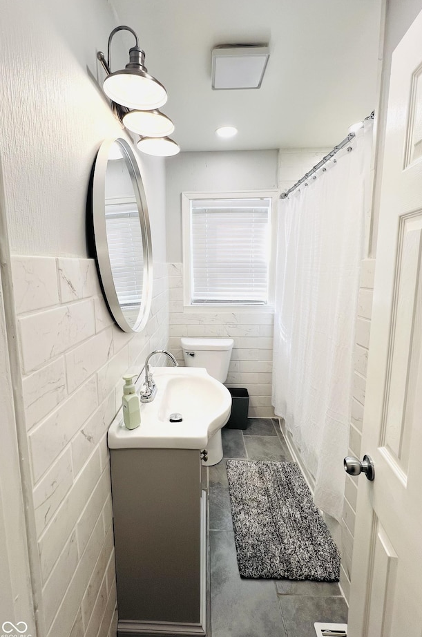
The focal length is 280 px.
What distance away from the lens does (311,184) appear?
5.85ft

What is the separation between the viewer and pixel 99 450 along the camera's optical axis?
905 millimetres

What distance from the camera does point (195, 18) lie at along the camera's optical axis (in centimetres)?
110

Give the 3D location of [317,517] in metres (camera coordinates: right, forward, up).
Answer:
(0.63, 1.69, -1.18)

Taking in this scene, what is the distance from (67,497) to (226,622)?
1085 mm

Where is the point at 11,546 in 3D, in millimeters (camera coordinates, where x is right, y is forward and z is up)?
(-342, 489, -390)

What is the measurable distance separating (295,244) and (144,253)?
1205 mm

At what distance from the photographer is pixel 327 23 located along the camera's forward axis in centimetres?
113

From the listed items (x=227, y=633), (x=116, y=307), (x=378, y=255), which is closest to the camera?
(x=378, y=255)

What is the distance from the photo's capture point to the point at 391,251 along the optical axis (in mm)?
668

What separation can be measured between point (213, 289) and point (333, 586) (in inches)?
81.9

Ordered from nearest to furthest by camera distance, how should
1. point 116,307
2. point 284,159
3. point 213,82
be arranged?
point 116,307 → point 213,82 → point 284,159

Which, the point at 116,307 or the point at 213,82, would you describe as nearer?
the point at 116,307

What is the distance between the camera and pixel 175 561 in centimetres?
107

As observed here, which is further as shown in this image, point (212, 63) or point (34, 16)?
point (212, 63)

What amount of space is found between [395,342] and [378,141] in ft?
2.88

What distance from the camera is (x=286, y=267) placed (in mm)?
2285

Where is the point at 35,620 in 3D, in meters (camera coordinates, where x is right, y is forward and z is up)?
(-0.35, 0.57, -0.60)

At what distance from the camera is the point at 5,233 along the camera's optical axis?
46cm

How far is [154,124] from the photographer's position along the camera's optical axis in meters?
1.02

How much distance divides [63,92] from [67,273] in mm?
447

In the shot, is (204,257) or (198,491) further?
(204,257)

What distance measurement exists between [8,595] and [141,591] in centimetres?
82
